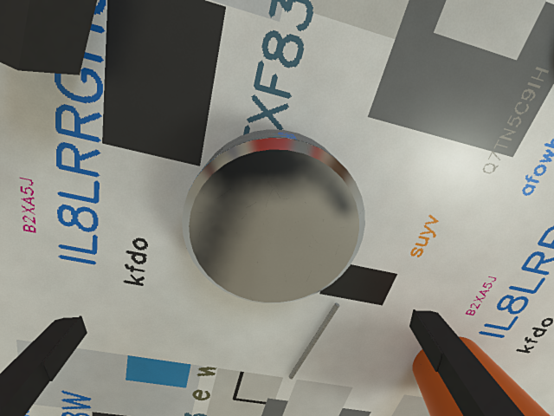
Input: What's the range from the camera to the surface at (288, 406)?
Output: Approximately 22.9 centimeters.
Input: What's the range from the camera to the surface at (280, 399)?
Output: Approximately 22.6 centimeters.
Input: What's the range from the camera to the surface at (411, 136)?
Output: Approximately 15.3 centimeters.
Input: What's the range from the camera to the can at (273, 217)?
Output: Approximately 12.9 centimeters.
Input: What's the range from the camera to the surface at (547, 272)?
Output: Approximately 19.1 centimeters.
